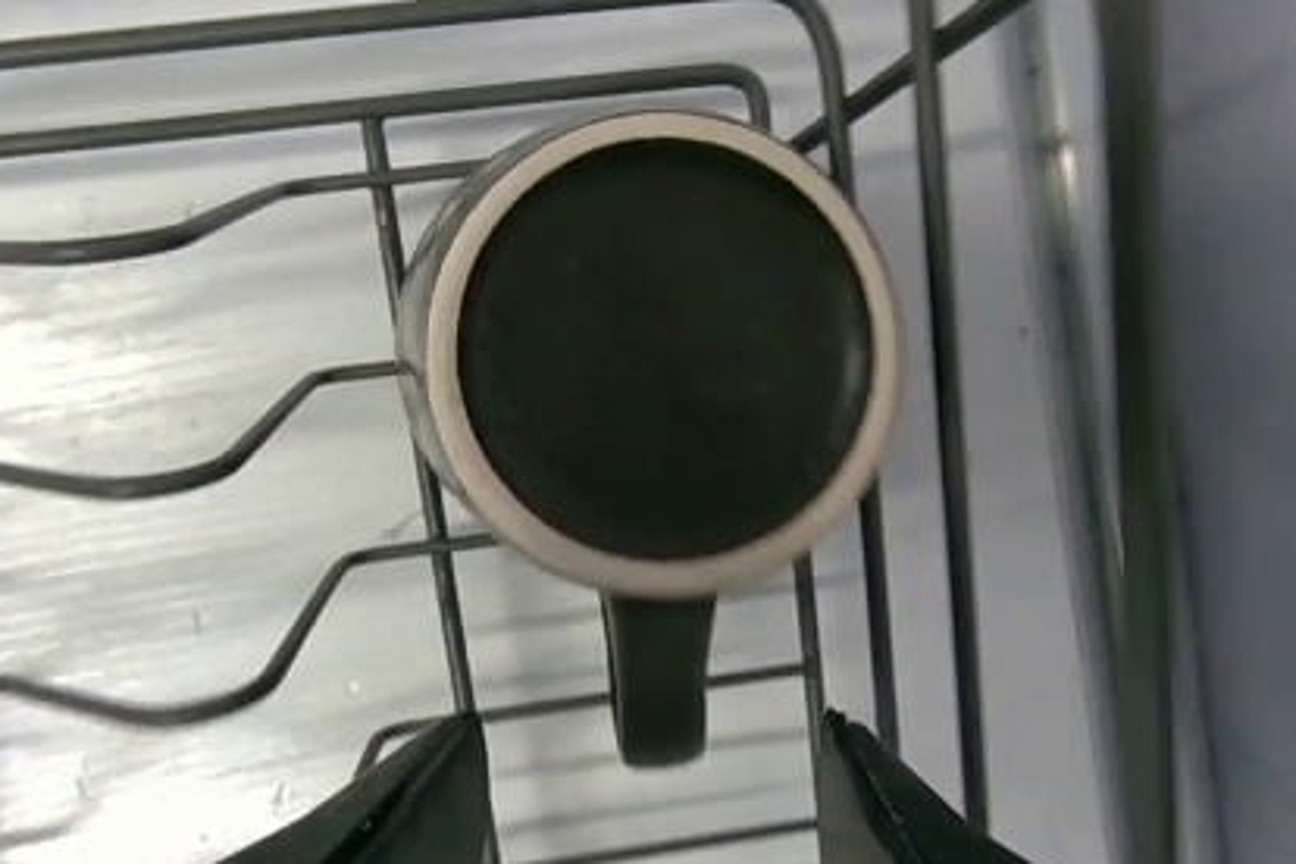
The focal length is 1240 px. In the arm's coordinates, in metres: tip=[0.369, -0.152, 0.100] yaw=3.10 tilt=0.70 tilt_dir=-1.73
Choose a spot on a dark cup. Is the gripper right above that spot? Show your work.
Dark cup: pixel (649, 317)
Spot straight below the gripper: (639, 707)
Gap right in the image ≈ 0.000 m
Gap up in the image ≈ 0.050 m
Image right, in the arm's axes = (cos(yaw), sin(yaw)) = (cos(3.10), sin(3.10)) = (-0.999, 0.042)
Image up, in the arm's axes = (-sin(yaw), cos(yaw)) = (-0.042, -0.999)
Move = gap right · image right + gap up · image up = 0.000 · (-0.999, 0.042) + 0.050 · (-0.042, -0.999) = (-0.002, -0.050) m
Target = tip + move = (0.369, -0.152) + (-0.002, -0.050) = (0.367, -0.202) m
Distance to move = √((-0.002)² + (-0.050)²) = 0.050 m
Lined up (within 0.02 m)? 0.050 ≥ 0.02, so no
